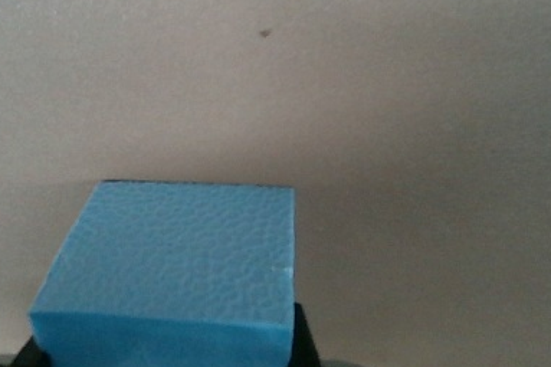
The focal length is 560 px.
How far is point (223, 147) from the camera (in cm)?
15.3
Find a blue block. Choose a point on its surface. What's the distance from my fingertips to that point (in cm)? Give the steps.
Where the fingertips would meet: pixel (178, 350), depth ≈ 16.4 cm
Blue block: pixel (161, 314), depth ≈ 12.0 cm
Forward = object depth - fingertip depth = 12.0 - 16.4 = -4.4 cm
Right of the fingertips ≈ -0.1 cm
Down from the fingertips ≈ -2.5 cm
Distance = √(forward² + right² + down²) = √((-4.4)² + (-0.1)² + (-2.5)²) = 5.1 cm
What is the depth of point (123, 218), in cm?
14.8
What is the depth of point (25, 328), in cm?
19.2
